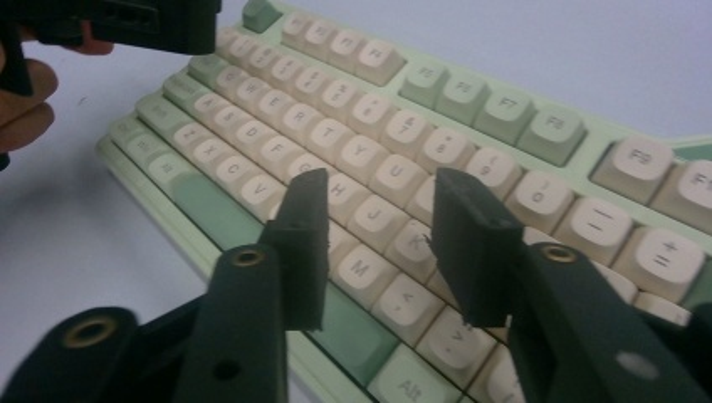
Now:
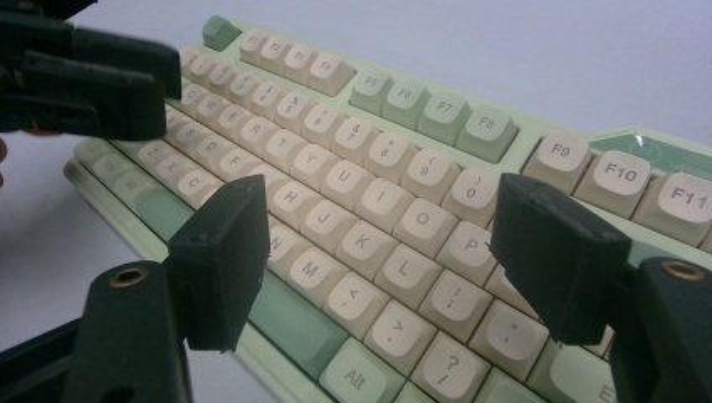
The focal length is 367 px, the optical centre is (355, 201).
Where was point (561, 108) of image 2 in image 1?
[622, 112]
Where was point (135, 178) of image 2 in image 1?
[170, 161]
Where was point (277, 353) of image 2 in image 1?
[322, 355]
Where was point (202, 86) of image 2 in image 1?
[241, 68]
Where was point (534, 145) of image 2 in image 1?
[605, 149]
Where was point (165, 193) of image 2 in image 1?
[201, 179]
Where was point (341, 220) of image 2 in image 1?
[393, 218]
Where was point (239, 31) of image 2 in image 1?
[280, 13]
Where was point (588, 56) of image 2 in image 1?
[652, 57]
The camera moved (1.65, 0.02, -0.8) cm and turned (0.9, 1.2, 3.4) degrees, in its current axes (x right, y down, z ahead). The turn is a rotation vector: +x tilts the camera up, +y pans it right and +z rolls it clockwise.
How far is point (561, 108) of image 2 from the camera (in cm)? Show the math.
Match in image 1: (622, 112)
Lens distortion: small
Without the rotation = (622, 112) rotated by (-0.9, -1.2, -3.4) degrees = (604, 104)
Parallax in x = 604 − 561 = 43 px
Pixels from centre = 604 − 355 = 249 px
Depth = (focal length × move right − pixels from centre × move ahead) / parallax = (367 × 1.65 − 249 × (-0.8)) / 43 = (605.55 − (-199.2)) / 43 = 804.75 / 43 = 18.7 cm
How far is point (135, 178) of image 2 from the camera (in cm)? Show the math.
Match in image 1: (170, 161)
Lens distortion: small
Without the rotation = (170, 161) rotated by (-0.9, -1.2, -3.4) degrees = (159, 178)
Parallax in x = 159 − 135 = 24 px
Pixels from centre = 159 − 355 = -196 px
Depth = (focal length × move right − pixels from centre × move ahead) / parallax = (367 × 1.65 − (-196) × (-0.8)) / 24 = (605.55 − 156.8) / 24 = 448.75 / 24 = 18.7 cm
